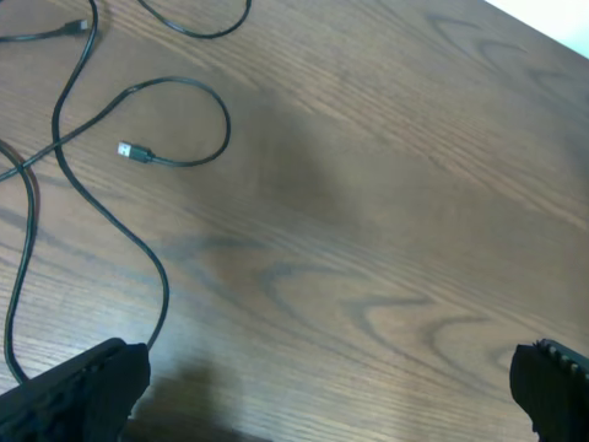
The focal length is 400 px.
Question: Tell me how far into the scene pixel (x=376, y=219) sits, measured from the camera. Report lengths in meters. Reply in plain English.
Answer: The estimated depth of pixel (x=376, y=219) from the camera is 0.484m.

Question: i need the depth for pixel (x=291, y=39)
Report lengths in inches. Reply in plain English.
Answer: The distance between the lens and pixel (x=291, y=39) is 20.6in.

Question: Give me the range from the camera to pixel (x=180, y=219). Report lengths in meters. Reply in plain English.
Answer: In this image, the depth of pixel (x=180, y=219) is roughly 0.428m.

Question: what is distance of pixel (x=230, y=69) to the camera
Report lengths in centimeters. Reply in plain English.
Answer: In camera coordinates, pixel (x=230, y=69) has a depth of 49.0cm.

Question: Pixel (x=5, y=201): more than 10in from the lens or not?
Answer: yes

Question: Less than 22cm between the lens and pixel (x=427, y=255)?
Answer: no

